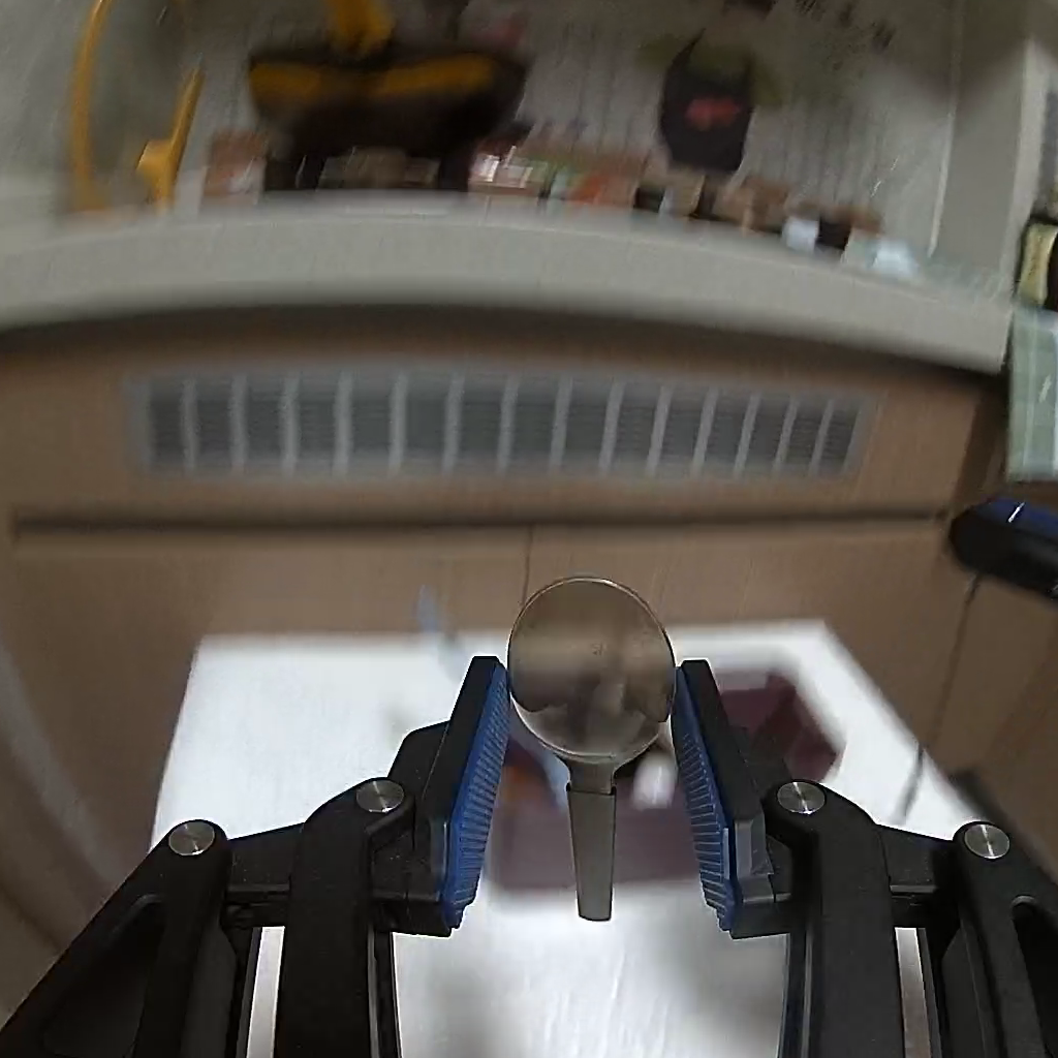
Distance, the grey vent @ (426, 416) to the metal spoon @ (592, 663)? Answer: 12.9 inches or so.
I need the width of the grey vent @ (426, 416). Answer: I'd estimate 2.8 inches.
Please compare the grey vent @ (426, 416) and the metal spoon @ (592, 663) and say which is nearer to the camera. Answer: The metal spoon, it seems.
